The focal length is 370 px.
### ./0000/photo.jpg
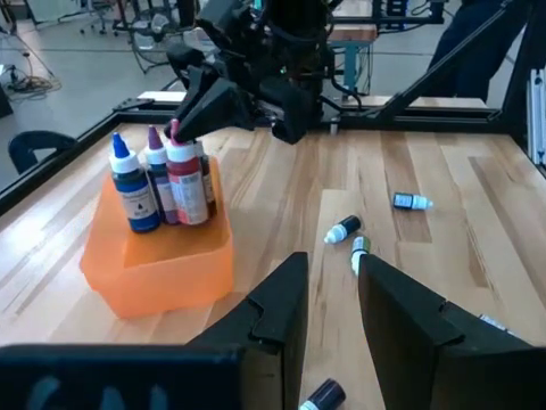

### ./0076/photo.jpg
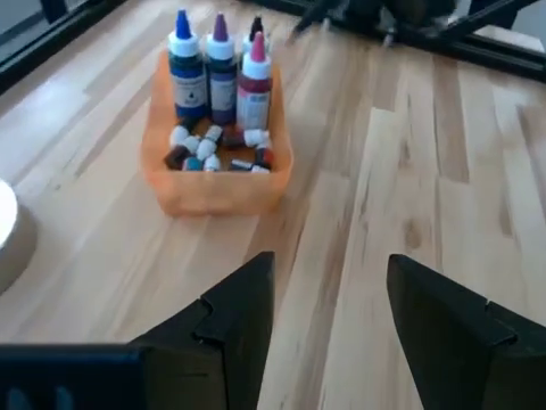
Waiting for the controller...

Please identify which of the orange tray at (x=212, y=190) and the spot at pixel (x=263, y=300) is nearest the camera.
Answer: The spot at pixel (x=263, y=300)
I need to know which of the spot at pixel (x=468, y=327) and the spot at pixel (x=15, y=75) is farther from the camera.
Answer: The spot at pixel (x=15, y=75)
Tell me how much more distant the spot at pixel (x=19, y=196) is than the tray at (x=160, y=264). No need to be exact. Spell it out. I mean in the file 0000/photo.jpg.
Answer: Nine inches
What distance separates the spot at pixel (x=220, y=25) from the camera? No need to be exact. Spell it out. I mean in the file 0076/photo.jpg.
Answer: Fourteen inches
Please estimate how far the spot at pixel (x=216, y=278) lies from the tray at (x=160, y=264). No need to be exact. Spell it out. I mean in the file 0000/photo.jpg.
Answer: Two inches
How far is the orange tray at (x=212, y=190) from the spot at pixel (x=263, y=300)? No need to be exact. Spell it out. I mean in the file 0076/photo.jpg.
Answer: Ten inches
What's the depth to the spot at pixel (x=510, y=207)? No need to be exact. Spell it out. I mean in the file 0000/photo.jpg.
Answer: Eighteen inches
